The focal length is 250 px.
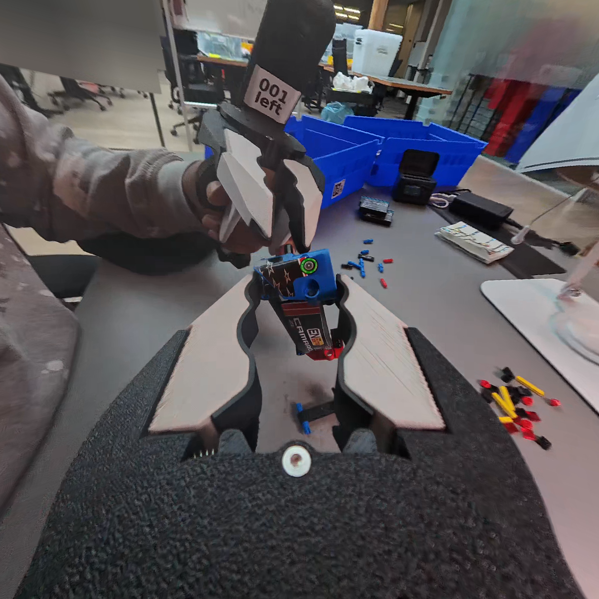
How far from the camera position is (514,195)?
283.6 centimetres

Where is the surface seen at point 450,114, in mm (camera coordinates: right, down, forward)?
(2795, -3420, 4657)

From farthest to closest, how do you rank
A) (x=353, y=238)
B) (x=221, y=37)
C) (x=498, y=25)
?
1. (x=498, y=25)
2. (x=221, y=37)
3. (x=353, y=238)

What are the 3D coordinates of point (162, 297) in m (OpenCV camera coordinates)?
(-0.151, -0.002, 0.278)

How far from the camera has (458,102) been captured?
449.6 cm

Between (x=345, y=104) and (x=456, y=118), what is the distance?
12.437 feet

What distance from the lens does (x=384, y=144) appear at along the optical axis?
519 mm

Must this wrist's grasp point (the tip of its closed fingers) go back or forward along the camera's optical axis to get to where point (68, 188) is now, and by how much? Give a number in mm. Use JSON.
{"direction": "forward", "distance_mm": 119}

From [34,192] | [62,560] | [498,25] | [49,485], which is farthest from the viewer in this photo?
[498,25]

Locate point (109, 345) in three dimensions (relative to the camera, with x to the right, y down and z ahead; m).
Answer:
(-0.173, 0.042, 0.229)

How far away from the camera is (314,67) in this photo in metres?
0.19

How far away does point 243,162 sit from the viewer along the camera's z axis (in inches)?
5.64

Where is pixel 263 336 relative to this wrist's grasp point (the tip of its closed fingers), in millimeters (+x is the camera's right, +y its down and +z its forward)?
(-37, 52, 104)

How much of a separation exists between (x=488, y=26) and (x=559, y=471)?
6.10 m

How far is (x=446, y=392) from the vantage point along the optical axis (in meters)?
0.07

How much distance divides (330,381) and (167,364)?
0.17 metres

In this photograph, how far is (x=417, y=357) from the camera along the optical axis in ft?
0.27

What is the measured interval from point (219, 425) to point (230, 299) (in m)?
0.06

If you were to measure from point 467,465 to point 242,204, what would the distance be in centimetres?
13.3

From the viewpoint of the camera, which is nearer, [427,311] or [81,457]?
[81,457]

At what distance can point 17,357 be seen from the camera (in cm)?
17.4

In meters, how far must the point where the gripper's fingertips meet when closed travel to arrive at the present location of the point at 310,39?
0.17

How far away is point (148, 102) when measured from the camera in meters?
4.01

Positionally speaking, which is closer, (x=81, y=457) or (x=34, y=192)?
(x=81, y=457)

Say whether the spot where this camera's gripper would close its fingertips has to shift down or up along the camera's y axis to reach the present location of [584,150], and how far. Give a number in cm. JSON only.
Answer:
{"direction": "up", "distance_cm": 12.8}

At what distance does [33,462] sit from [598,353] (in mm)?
517

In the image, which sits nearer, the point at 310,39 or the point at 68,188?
the point at 310,39
